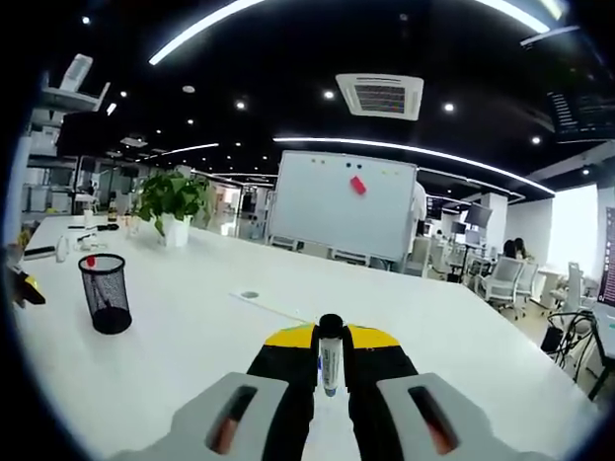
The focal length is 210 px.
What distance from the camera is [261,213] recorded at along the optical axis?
4.45m

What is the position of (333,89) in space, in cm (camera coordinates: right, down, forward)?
(31.0, -192.7, 235.4)

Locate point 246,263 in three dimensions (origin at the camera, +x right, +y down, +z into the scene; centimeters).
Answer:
(-22.1, 11.6, 72.5)

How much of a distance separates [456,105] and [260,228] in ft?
14.09

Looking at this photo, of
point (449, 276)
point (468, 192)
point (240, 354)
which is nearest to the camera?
point (240, 354)

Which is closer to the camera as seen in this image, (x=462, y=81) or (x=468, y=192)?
(x=462, y=81)

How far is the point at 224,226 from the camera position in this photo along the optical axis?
4581mm

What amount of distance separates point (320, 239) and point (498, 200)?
6.11m

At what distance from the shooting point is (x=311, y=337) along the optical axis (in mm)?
91

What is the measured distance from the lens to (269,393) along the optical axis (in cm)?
4.8

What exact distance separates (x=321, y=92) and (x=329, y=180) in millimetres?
2011

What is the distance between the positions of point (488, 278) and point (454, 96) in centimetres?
238.7

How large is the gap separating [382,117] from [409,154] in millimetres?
1545

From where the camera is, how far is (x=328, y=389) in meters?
0.15

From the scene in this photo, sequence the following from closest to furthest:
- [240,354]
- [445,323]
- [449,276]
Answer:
1. [240,354]
2. [445,323]
3. [449,276]

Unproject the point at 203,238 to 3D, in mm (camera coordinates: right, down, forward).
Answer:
(-568, 41, 1042)

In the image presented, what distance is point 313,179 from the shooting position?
1.33m

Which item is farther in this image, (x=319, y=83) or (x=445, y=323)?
(x=319, y=83)

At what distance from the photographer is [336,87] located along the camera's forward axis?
7.545ft

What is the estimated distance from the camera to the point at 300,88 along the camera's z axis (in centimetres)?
242.8

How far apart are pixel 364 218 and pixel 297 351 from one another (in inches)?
47.14

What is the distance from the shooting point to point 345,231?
1.26 metres

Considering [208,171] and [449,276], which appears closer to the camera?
[449,276]
